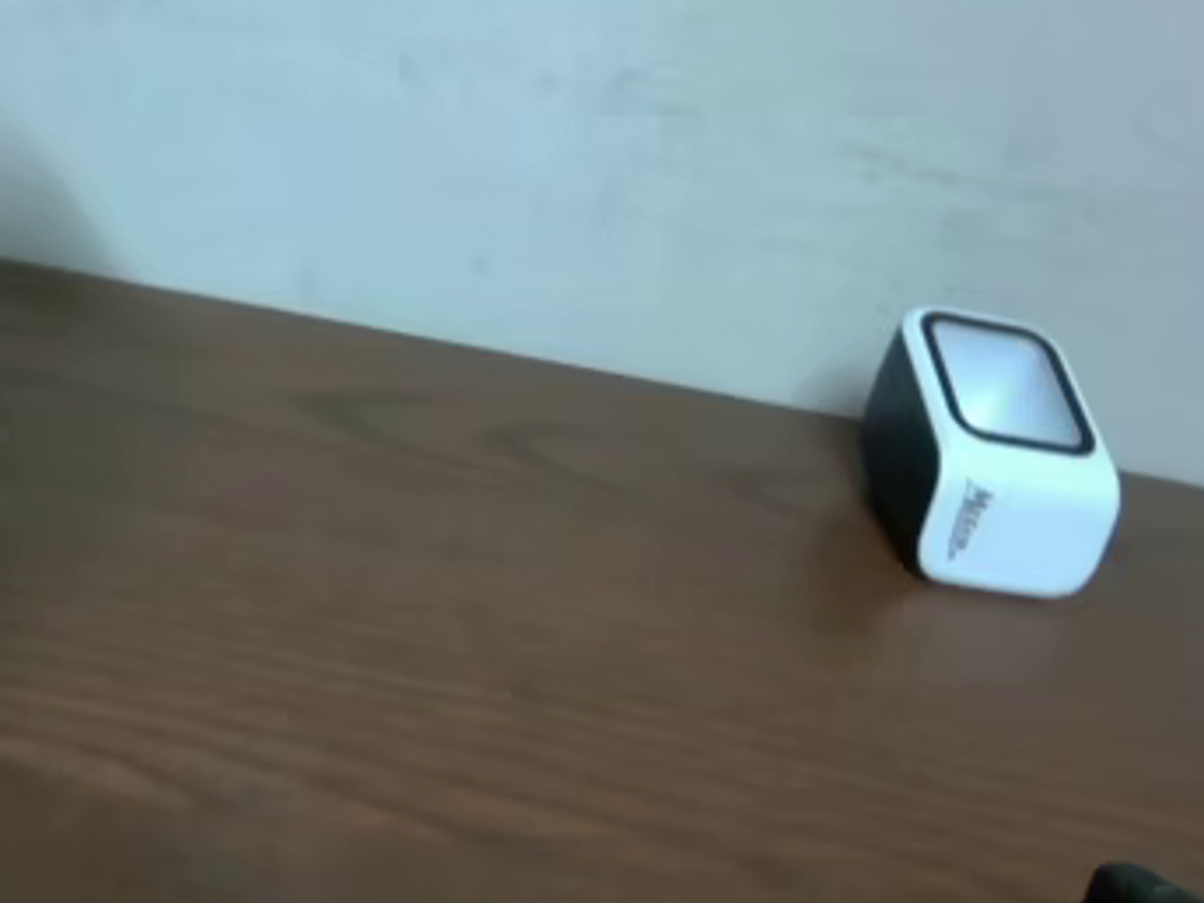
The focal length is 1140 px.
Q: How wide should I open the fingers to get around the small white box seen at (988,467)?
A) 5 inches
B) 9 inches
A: A
